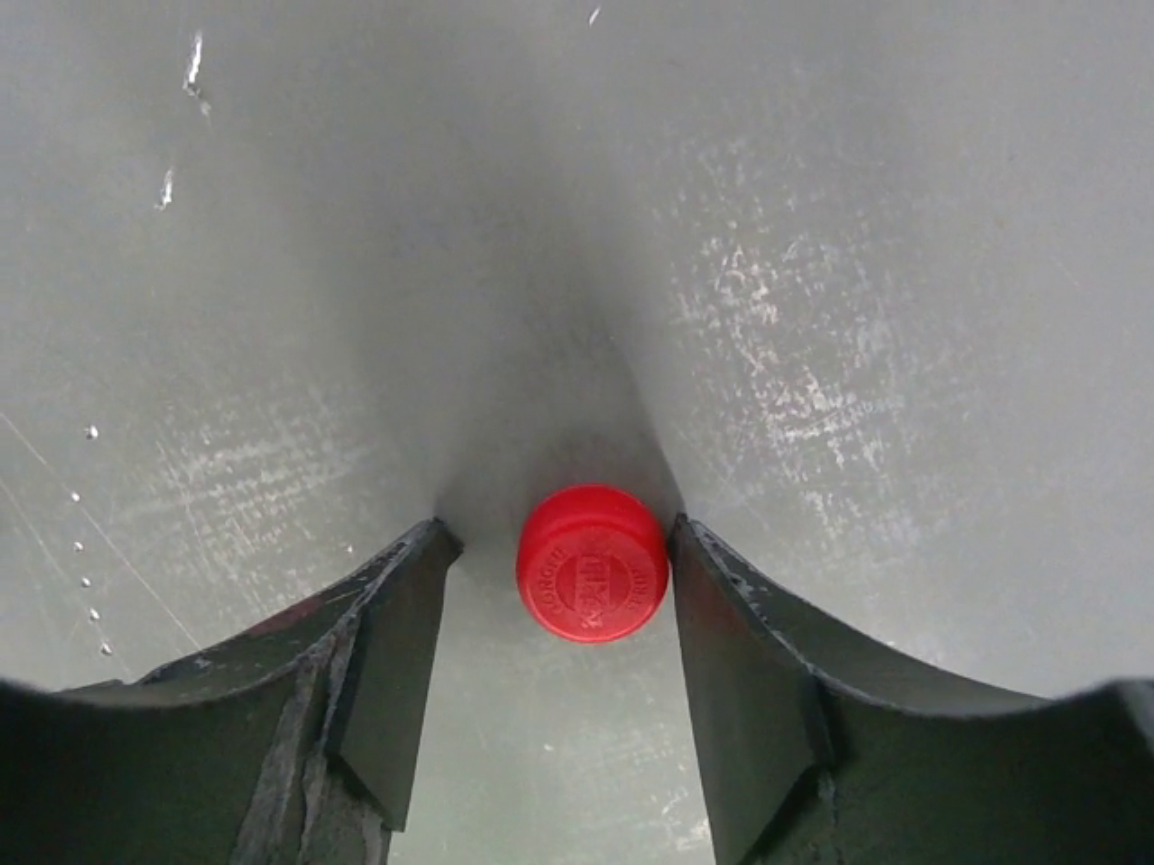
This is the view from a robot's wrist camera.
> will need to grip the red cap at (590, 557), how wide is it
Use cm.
3.0 cm
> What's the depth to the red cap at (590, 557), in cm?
13.9 cm
